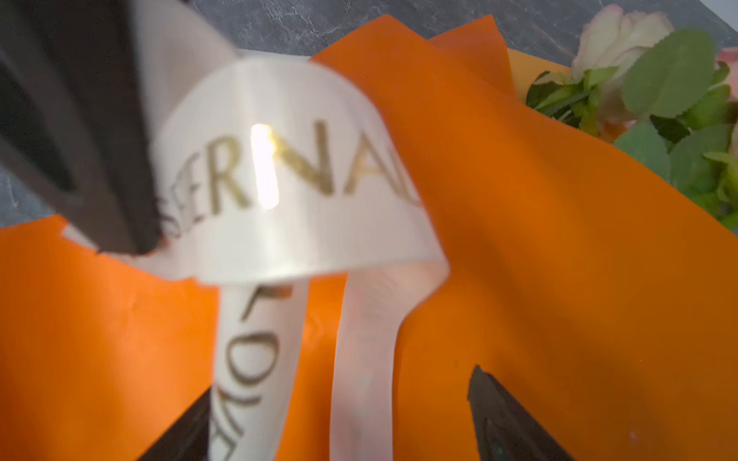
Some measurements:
From the camera's point of view, which is nearer: the spot at pixel (210, 450) or the spot at pixel (696, 426)? Measured from the camera, the closer of the spot at pixel (210, 450) and the spot at pixel (696, 426) is the spot at pixel (210, 450).
Relative to the camera, is the spot at pixel (480, 242) nearer than the spot at pixel (245, 3)? True or false? true
Which sits further from the lens, the spot at pixel (191, 379) or the spot at pixel (9, 185)? Between the spot at pixel (9, 185) and the spot at pixel (191, 379), the one lying at greater depth is the spot at pixel (9, 185).
I'd like the distance from the camera to the spot at pixel (46, 259). From the lens, the spot at pixel (46, 259) is about 12.8 cm away.
